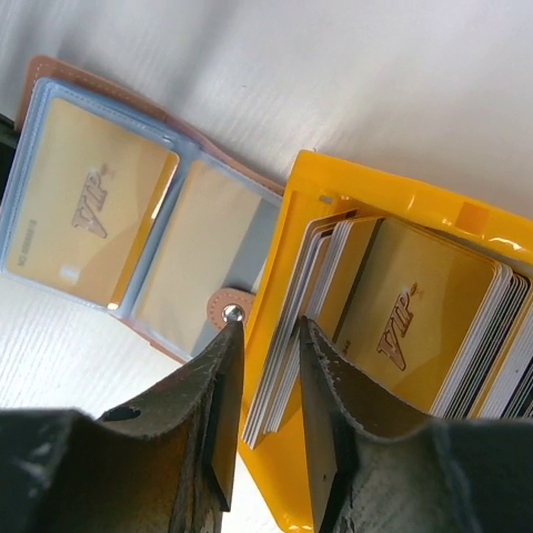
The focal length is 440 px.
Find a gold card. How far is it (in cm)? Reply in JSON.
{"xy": [99, 178], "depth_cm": 18.9}
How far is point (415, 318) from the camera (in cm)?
17.4
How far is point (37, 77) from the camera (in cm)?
17.1
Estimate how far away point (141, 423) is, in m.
0.07
